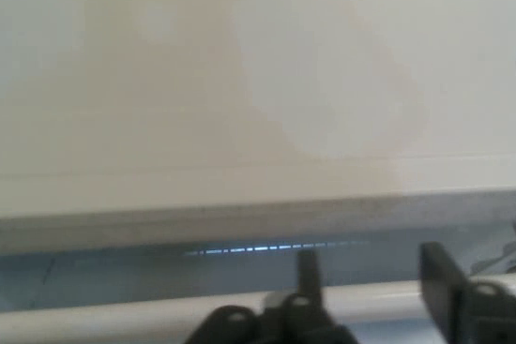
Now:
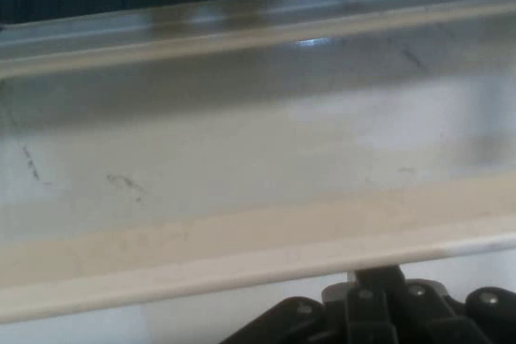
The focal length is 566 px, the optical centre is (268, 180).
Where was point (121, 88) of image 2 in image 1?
out of view
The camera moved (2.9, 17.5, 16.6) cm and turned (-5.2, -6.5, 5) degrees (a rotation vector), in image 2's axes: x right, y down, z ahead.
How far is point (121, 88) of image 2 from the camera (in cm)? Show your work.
Match in image 1: out of view, so can't triangulate
Depth by eye ≈ 37.8 cm
